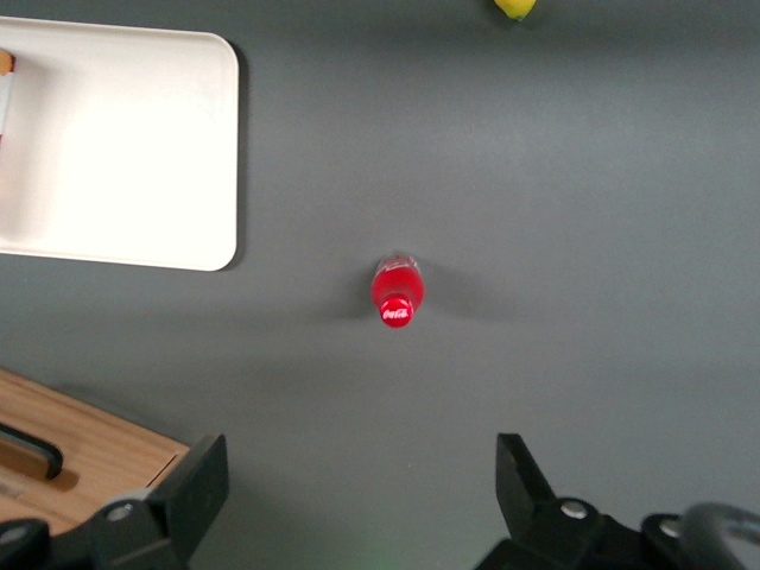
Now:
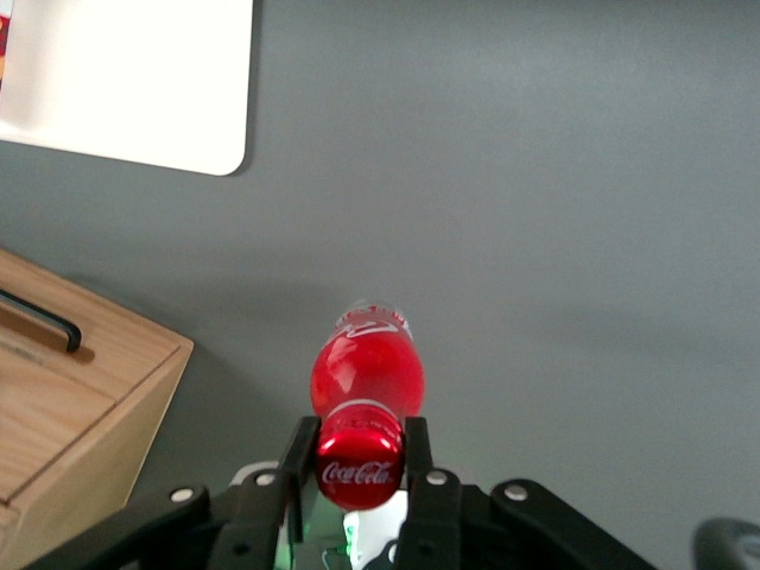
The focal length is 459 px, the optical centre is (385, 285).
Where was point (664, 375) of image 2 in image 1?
[712, 449]
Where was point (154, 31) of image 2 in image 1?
[142, 135]
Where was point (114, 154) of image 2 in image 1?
[104, 258]
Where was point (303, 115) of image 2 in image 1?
[295, 204]
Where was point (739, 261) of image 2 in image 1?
out of view
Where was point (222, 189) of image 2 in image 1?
[215, 284]
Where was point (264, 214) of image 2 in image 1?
[260, 307]
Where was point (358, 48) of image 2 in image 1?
[346, 134]
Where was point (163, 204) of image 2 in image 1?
[155, 305]
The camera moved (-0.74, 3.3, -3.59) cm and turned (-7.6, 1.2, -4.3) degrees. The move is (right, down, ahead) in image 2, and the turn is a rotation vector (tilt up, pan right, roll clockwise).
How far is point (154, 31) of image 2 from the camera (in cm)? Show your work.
In image 1: (142, 135)
Lens distortion: small
Without the rotation = (142, 135) rotated by (7.6, -1.2, 4.3) degrees = (130, 42)
Parallax in x = 130 - 154 = -24 px
Pixels from centre = 130 - 385 = -255 px
Depth = (focal length * move right - pixels from centre * move ahead) / parallax = (459 * (-0.74) - (-255) * (-3.59)) / (-24) = (-339.66 - 915.45) / (-24) = -1255.11 / (-24) = 52.3 cm
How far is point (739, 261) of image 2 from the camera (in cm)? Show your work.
In image 1: out of view, so can't triangulate
Estimated depth ~ 59.4 cm
